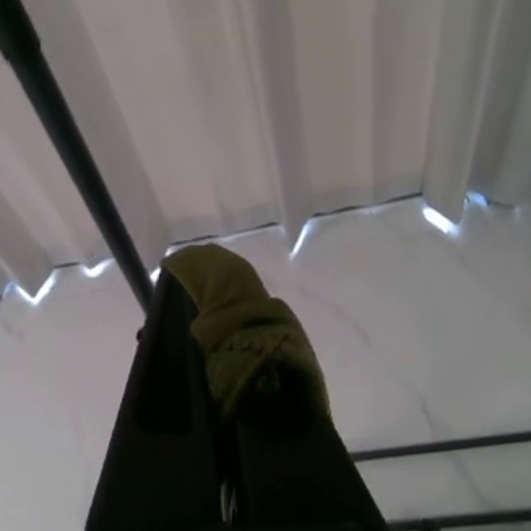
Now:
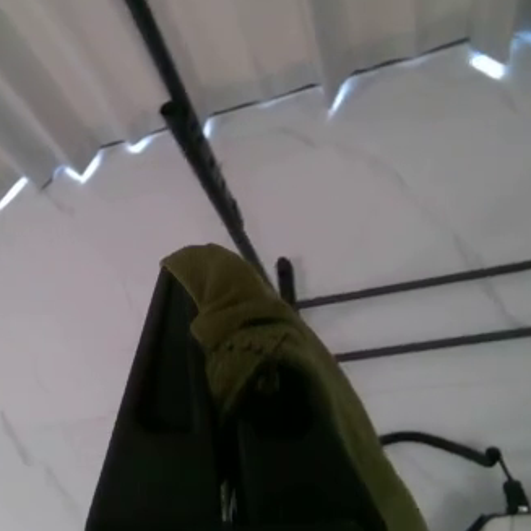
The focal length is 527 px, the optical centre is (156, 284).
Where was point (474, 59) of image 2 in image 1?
[427, 213]
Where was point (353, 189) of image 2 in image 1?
[316, 338]
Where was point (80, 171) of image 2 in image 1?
[32, 292]
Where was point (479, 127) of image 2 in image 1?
[437, 283]
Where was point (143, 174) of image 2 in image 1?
[97, 301]
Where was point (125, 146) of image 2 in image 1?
[81, 269]
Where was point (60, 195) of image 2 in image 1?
[9, 316]
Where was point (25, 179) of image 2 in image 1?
out of view
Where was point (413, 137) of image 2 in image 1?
[374, 287]
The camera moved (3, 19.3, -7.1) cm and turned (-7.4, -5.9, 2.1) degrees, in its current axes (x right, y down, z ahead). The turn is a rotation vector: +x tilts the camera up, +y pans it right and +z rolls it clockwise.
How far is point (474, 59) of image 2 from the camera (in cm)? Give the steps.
In image 1: (427, 213)
Lens distortion: too large to triangulate
Estimated depth ≈ 134.6 cm
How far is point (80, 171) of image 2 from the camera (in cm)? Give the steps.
In image 1: (32, 292)
Lens distortion: small
Corrected for the turn = (32, 292) rotated by (7.4, 5.9, -2.1) degrees = (87, 228)
Shift in y = 228 - 171 = 57 px
Pixels from centre = 228 - 284 = -56 px
Depth = (focal length · move down - pixels from centre · move ahead) / shift = (527 · 19.3 - (-56) · (-7.1)) / 57 = (10171.1 - 397.6) / 57 = 9773.5 / 57 = 171.5 cm
